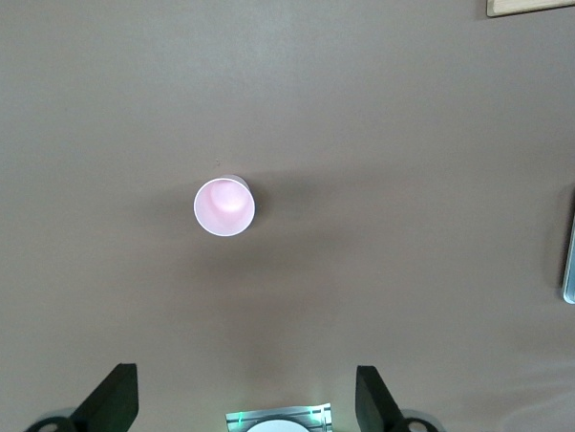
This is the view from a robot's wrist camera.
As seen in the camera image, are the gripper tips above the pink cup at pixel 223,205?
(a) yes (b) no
b
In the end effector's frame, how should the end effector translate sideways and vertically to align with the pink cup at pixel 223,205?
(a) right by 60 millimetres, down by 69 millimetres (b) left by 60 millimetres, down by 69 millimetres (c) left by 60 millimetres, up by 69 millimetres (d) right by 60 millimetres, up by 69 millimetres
c
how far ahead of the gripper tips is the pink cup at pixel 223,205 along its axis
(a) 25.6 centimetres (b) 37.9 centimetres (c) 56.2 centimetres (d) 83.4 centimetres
b
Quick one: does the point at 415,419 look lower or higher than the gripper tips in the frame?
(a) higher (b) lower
b
